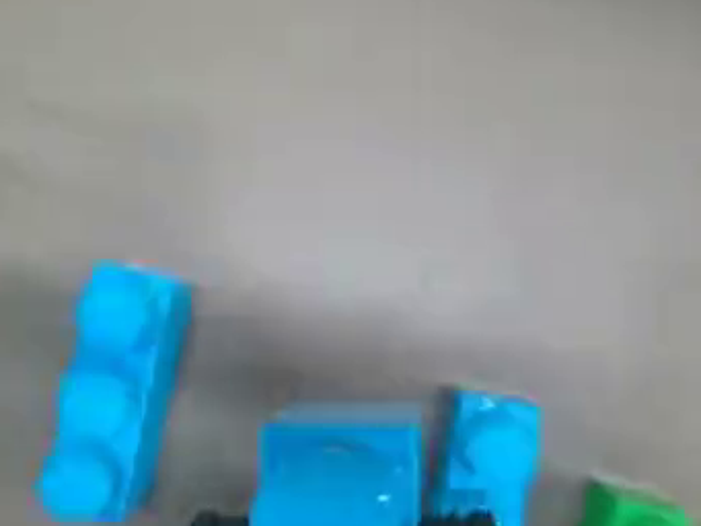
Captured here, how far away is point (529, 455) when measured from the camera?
0.285 metres

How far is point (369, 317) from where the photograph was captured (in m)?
0.342

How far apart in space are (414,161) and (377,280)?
5.4 cm

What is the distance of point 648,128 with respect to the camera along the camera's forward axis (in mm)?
346

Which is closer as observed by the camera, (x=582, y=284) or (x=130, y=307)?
(x=130, y=307)

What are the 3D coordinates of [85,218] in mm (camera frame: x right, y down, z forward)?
(-112, -18, 344)

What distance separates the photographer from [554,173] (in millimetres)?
345

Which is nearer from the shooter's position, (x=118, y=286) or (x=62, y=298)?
(x=118, y=286)

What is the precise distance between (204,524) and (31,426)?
232mm

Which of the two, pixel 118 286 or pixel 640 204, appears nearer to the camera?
pixel 118 286

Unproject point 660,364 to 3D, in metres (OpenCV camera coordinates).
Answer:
(0.137, 0.045, 0.340)

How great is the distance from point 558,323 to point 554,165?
69 mm

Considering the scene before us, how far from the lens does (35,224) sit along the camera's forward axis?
0.344 m

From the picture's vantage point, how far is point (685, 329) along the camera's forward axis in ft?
1.119

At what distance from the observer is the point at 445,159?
345mm

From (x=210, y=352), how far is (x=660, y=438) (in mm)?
199

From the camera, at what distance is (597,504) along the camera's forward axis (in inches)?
12.77

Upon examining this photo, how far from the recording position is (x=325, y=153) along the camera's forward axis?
0.346m

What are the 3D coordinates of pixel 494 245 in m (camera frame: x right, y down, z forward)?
(0.063, -0.007, 0.343)

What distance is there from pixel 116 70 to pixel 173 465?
0.170m

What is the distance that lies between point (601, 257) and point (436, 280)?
0.073m
